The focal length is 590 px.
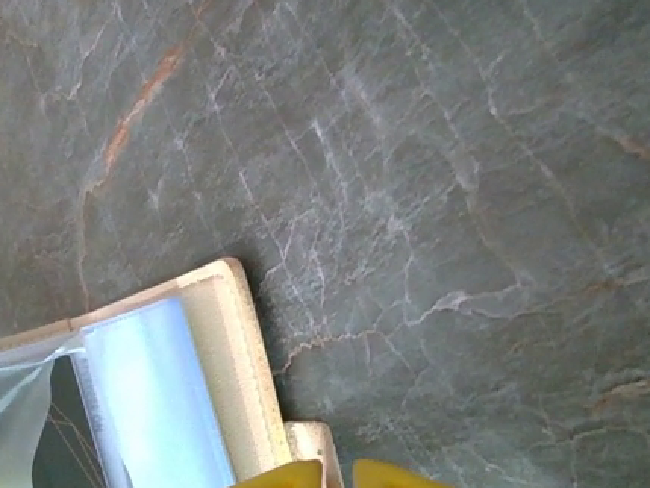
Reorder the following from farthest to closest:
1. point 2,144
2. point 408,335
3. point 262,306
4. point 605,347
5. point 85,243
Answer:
1. point 2,144
2. point 85,243
3. point 262,306
4. point 408,335
5. point 605,347

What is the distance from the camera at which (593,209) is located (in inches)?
3.35

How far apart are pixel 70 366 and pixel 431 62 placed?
0.146 metres

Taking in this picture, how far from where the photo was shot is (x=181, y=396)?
0.494 feet

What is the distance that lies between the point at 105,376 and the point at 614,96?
0.500 feet

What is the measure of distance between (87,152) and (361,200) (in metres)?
0.118

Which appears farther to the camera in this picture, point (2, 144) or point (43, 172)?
point (2, 144)

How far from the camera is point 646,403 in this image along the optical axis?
8.3cm

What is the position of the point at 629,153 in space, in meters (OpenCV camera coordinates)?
(0.042, -0.012, 0.081)

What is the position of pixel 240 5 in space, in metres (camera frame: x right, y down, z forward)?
(-0.019, -0.053, 0.134)

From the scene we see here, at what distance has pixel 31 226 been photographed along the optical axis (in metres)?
0.238

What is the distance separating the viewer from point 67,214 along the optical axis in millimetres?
212

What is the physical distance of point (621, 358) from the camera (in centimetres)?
8.4

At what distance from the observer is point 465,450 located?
106 mm

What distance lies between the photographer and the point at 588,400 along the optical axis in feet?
0.291

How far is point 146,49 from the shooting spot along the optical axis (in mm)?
163

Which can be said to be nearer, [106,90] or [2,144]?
[106,90]

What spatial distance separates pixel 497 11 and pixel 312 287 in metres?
0.065

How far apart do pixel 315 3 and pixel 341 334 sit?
6.7cm

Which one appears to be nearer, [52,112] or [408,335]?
[408,335]

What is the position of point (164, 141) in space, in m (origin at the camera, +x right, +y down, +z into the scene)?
(-0.043, -0.028, 0.162)

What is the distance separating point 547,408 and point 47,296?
20.3 cm

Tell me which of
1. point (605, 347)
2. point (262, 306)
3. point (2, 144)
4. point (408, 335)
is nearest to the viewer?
point (605, 347)
